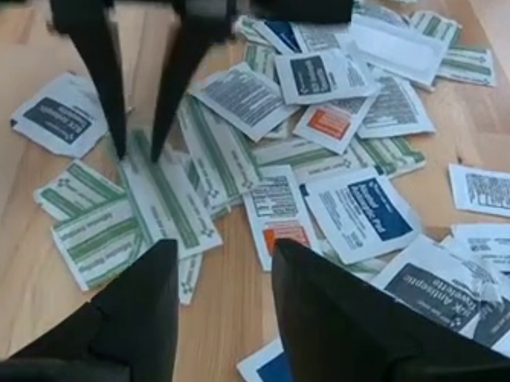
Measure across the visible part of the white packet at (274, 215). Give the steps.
True size ~ 3.2 cm
Edge pixels: (250, 225), (305, 204)
Size in the image = sqrt((305 - 250)**2 + (225 - 204)**2) = 59 px
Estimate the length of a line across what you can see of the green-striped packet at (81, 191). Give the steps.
True size ~ 3.3 cm
Edge pixels: (52, 215), (101, 175)
Size in the image = sqrt((101 - 52)**2 + (215 - 175)**2) = 63 px
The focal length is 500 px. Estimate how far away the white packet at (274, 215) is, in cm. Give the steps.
Distance from the camera = focal length * true size / size in the image = 500 * 3.2 / 59 = 27.1 cm
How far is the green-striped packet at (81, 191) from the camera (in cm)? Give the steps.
Distance from the camera = focal length * true size / size in the image = 500 * 3.3 / 63 = 26.2 cm
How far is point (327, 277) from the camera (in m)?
0.084
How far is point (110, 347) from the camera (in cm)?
6.1
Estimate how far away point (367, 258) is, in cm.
24.5
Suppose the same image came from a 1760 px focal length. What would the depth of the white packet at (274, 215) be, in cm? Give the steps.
Distance from the camera = focal length * true size / size in the image = 1760 * 3.2 / 59 = 95.5 cm
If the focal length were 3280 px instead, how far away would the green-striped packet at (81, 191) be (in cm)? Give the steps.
Distance from the camera = focal length * true size / size in the image = 3280 * 3.3 / 63 = 171.8 cm
